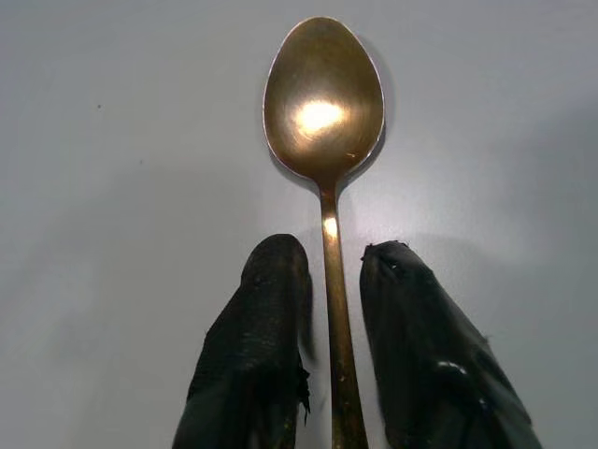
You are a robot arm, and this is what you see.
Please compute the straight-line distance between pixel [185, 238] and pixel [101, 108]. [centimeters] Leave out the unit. 7.3
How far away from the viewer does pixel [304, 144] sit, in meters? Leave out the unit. 0.118
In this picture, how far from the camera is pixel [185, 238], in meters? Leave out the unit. 0.126
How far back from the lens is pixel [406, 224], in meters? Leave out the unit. 0.113
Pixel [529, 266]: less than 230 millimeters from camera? yes
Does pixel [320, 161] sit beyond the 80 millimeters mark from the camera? yes
